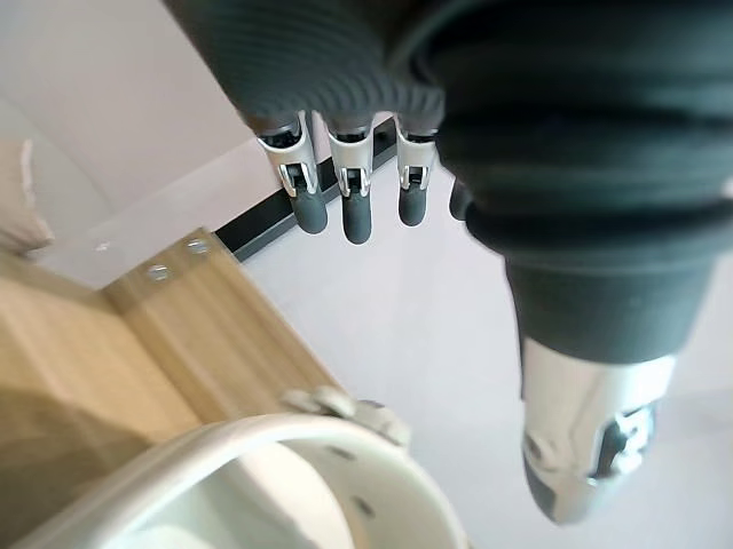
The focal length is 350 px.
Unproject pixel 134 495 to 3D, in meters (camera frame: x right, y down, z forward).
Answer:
(-0.048, 0.042, 0.068)

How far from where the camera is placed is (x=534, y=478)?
0.256 feet

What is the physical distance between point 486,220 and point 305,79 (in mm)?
41

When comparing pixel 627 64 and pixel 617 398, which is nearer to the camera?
pixel 627 64

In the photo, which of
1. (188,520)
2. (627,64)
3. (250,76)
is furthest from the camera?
(188,520)

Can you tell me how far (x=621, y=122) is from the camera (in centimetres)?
4.4

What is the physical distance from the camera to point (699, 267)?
0.174ft

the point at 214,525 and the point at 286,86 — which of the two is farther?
the point at 214,525

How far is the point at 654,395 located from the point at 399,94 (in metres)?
0.072

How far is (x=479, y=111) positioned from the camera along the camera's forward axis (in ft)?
0.171

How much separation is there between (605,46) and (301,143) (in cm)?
10.1

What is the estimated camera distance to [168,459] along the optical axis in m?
0.080

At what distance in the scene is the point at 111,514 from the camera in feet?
0.210

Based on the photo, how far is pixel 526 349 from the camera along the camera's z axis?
71mm

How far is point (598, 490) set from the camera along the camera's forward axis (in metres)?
0.071

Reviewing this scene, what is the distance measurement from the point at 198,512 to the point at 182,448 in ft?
0.226

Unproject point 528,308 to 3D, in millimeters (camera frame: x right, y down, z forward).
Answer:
(29, 5, 65)

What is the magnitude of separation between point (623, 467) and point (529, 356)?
0.089 ft

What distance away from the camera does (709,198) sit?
0.049 metres

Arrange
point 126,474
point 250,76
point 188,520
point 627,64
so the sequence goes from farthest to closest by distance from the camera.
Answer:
point 188,520 > point 126,474 > point 250,76 > point 627,64

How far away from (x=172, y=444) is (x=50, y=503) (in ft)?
0.127

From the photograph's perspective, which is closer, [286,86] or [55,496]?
[286,86]

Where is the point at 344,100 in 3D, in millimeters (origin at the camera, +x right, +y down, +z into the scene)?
(-6, -35, 67)
